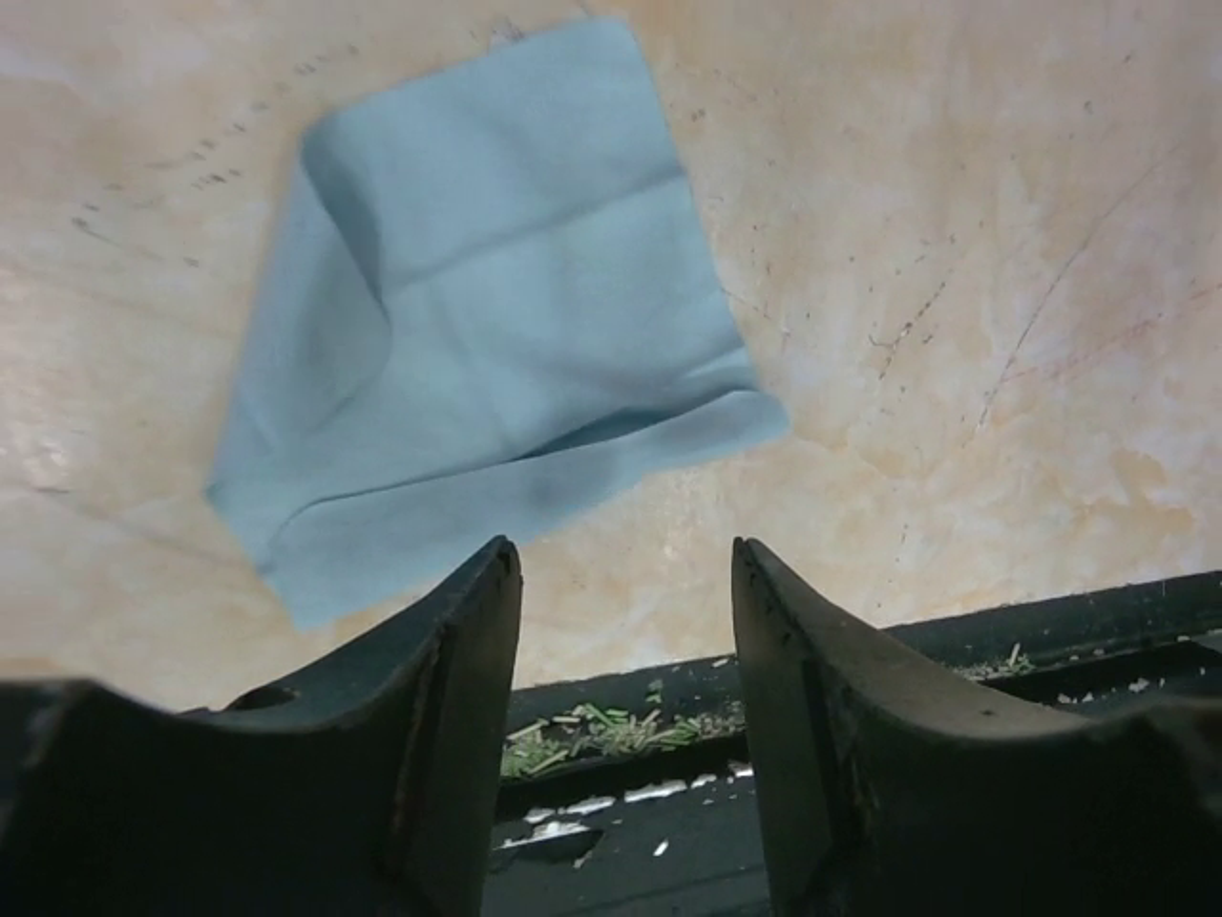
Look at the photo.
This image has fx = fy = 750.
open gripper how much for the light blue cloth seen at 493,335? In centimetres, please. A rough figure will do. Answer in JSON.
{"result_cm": 12}
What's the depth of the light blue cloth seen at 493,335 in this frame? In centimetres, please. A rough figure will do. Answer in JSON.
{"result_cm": 18}
